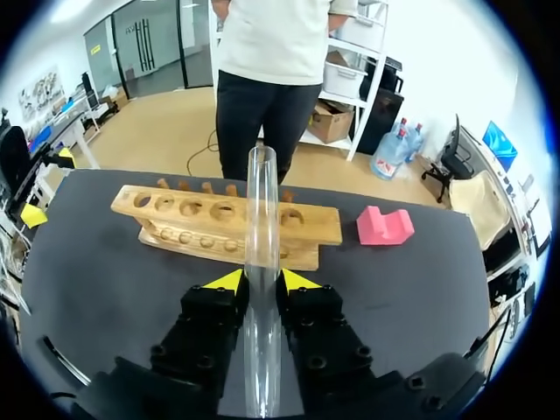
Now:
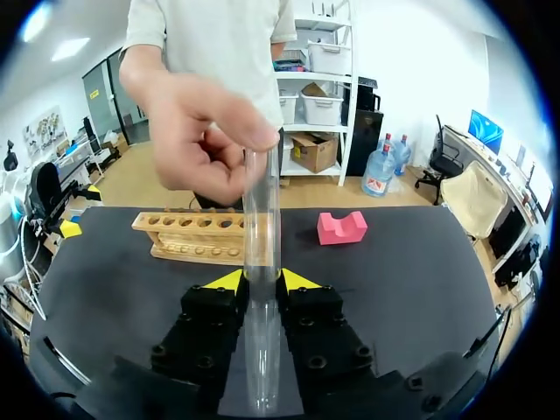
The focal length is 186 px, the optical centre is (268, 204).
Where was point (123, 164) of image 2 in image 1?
[121, 119]
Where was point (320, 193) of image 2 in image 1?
[328, 165]
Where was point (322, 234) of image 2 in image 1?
[366, 233]
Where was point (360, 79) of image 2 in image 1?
[387, 58]
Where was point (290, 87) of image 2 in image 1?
hidden
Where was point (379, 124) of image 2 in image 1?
[397, 107]
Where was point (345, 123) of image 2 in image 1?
[364, 98]
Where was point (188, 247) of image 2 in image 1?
[185, 234]
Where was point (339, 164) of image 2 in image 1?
[351, 138]
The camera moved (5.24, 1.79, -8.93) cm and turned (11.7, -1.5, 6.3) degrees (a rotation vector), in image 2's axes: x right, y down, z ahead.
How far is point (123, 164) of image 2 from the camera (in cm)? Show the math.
Match in image 1: (121, 119)
Lens distortion: too large to triangulate
Estimated depth ≈ 239.9 cm
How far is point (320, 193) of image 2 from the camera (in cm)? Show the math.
Match in image 1: (328, 165)
Lens distortion: small
Corrected for the turn = (328, 165) rotated by (-11.7, 1.5, -6.3) degrees = (329, 197)
Parallax in x = 329 - 320 = 9 px, too small to triangulate
Estimated depth ≈ 157.3 cm
